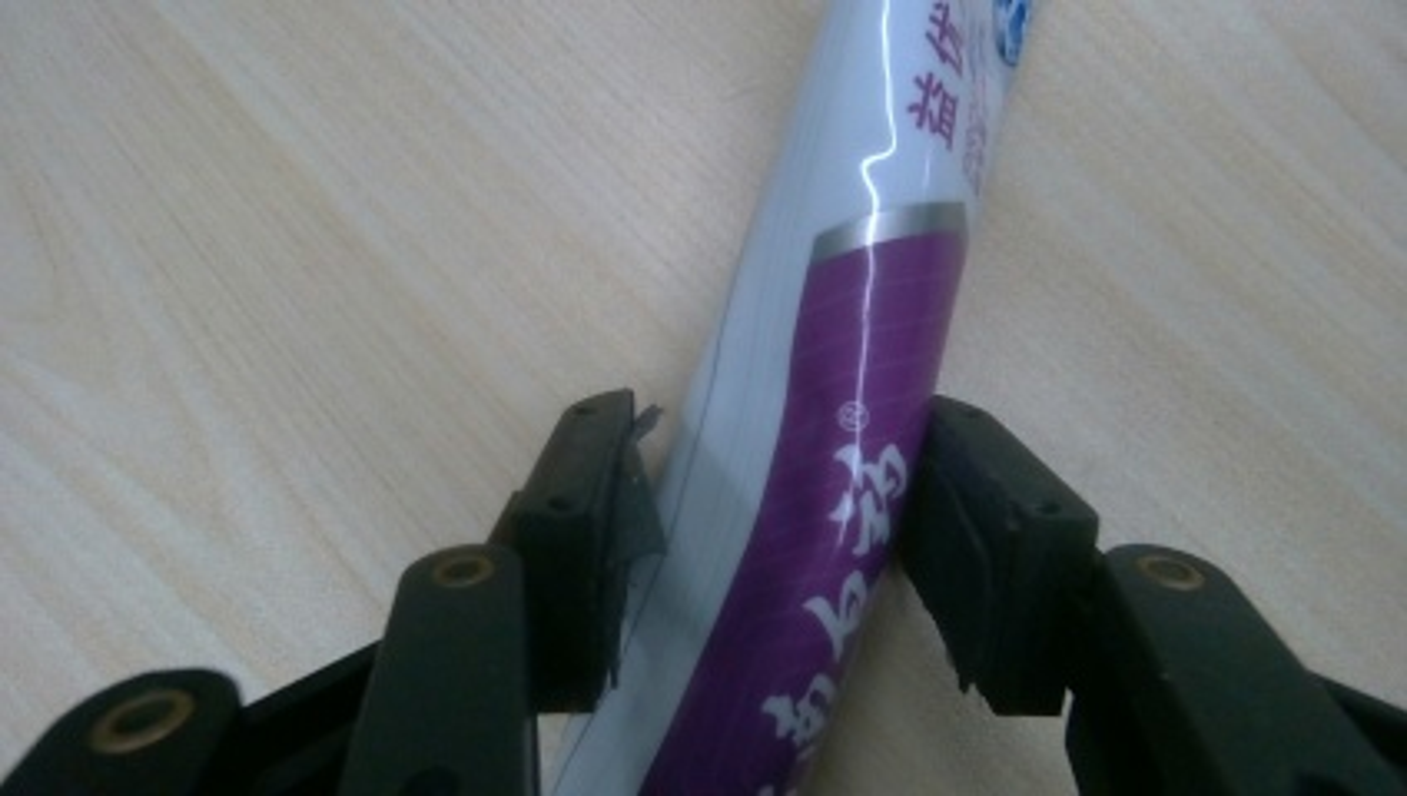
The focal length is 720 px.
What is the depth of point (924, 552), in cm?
8.7
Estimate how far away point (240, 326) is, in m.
0.123
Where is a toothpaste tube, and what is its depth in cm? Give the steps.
Position in the image: (784, 485)
Edges: (700, 365), (919, 443)
Span in the image = √((919 − 700)² + (443 − 365)²) = 232 px
Physical span ≈ 2.8 cm
Distance = focal length × physical span / span in the image = 720 × 2.8 / 232 = 8.7 cm
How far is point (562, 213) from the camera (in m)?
0.121
